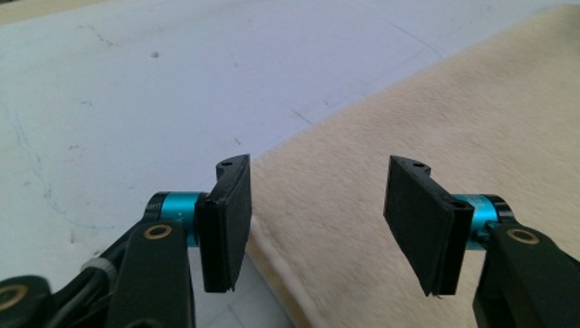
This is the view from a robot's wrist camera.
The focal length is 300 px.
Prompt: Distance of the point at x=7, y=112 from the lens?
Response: 169 millimetres from the camera.

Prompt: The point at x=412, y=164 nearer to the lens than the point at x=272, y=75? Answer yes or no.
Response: Yes

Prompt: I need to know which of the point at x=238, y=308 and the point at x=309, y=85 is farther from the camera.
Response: The point at x=309, y=85, by depth.

